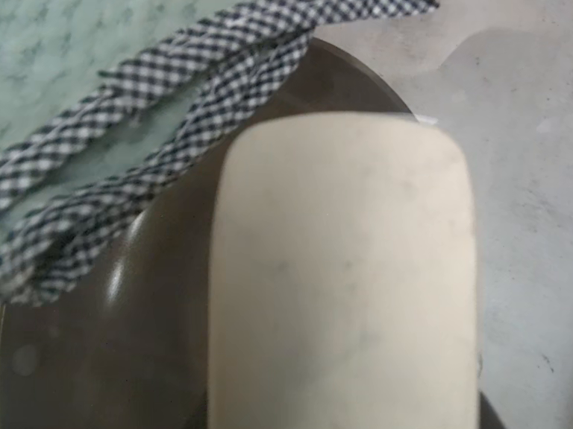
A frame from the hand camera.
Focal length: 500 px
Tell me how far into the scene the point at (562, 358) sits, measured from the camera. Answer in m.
0.276

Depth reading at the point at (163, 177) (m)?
0.112

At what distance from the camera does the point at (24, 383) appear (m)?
0.361

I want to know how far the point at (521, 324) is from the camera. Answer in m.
0.289

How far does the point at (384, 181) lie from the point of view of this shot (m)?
0.074

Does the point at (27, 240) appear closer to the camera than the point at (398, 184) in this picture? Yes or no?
No

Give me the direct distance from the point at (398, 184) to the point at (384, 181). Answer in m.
0.002

